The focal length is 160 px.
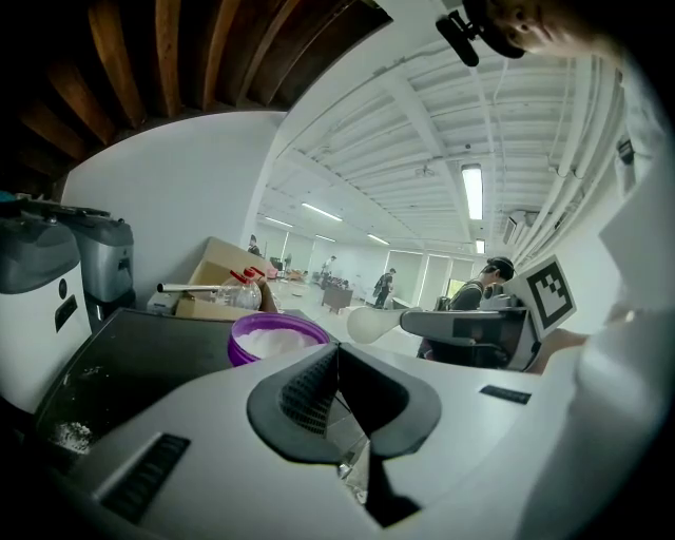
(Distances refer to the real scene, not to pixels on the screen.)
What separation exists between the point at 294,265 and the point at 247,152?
12.850ft

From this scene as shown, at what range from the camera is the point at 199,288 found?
0.650m

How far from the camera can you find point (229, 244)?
47.73 inches

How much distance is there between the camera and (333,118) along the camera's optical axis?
4.342ft

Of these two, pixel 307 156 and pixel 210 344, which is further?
pixel 307 156

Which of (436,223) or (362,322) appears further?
(436,223)

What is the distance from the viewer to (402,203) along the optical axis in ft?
9.496

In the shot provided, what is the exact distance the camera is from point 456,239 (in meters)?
3.769

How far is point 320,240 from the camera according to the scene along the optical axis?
4775 millimetres

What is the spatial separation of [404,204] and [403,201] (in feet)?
0.322

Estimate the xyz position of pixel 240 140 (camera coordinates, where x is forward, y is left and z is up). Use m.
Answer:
(1.058, 0.821, 1.101)

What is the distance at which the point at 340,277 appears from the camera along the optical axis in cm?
471.7

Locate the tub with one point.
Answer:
(277, 339)

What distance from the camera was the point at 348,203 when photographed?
3.511m

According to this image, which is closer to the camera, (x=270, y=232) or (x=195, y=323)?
(x=195, y=323)

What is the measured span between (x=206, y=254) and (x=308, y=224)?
12.309ft

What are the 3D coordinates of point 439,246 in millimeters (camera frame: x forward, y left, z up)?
(3895, -2837, 559)

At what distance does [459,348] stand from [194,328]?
627 millimetres
